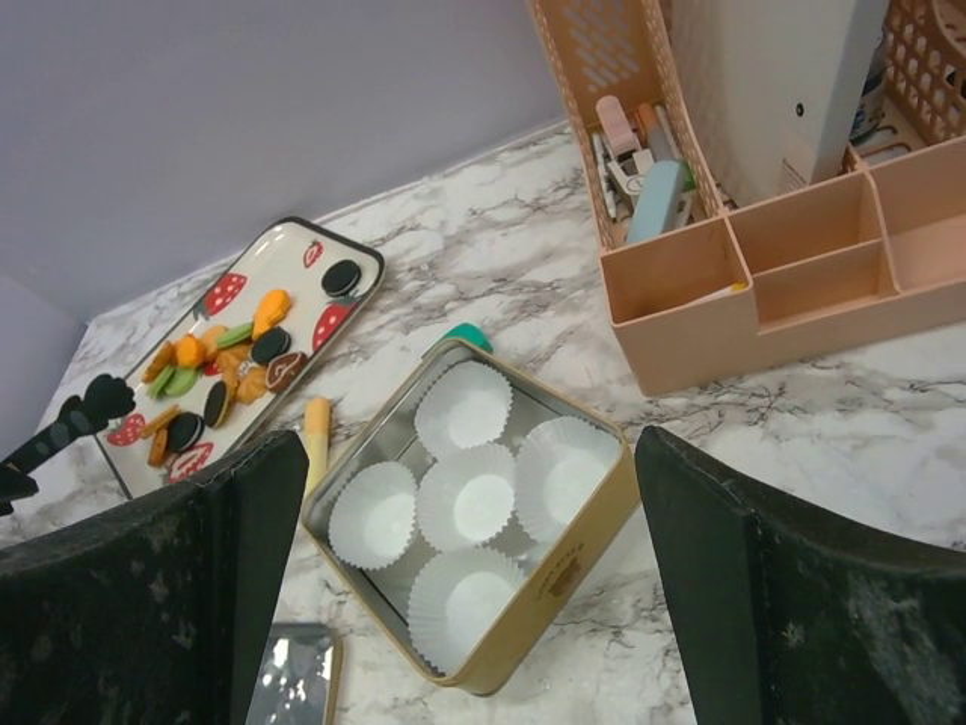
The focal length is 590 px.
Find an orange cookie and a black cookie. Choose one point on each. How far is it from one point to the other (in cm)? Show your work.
Orange cookie: at (162, 358), depth ≈ 67.6 cm
Black cookie: at (273, 343), depth ≈ 63.1 cm
Offset across the image ≈ 14.7 cm
Depth offset = 67.6 − 63.1 = 4.5 cm
Distance = √(offset across the image² + depth offset²) = √(14.7² + 4.5²) = 15.4 cm
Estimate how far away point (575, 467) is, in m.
0.41
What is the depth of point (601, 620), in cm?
35.6
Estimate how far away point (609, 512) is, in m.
0.36
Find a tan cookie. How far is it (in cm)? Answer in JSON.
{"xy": [159, 446], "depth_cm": 60.2}
